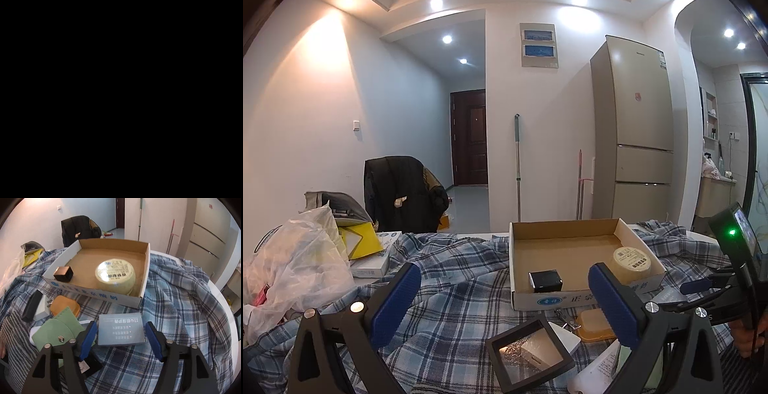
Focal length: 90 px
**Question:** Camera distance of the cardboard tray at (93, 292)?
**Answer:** Roughly 14.9 cm.

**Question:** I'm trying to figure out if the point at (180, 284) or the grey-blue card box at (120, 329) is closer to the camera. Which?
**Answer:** The grey-blue card box at (120, 329).

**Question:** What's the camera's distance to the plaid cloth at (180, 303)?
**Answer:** Roughly 16.6 cm.

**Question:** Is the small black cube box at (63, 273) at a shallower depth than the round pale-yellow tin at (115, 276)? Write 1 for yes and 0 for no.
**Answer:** 0

